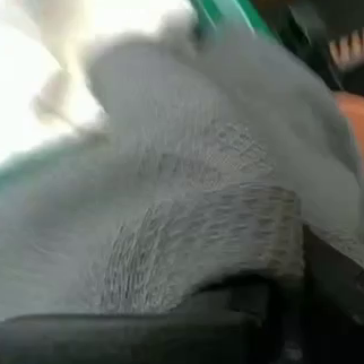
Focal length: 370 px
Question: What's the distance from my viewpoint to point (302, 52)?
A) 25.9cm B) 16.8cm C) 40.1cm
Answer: C)

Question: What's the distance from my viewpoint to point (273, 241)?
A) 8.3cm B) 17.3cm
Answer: A)

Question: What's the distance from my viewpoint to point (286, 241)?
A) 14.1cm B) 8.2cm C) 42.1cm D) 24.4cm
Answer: B)

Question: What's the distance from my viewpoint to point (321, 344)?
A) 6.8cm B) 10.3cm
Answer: A)

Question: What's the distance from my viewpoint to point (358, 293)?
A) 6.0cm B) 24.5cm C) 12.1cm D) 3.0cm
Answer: A)

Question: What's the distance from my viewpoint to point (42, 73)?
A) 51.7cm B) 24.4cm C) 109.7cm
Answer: B)

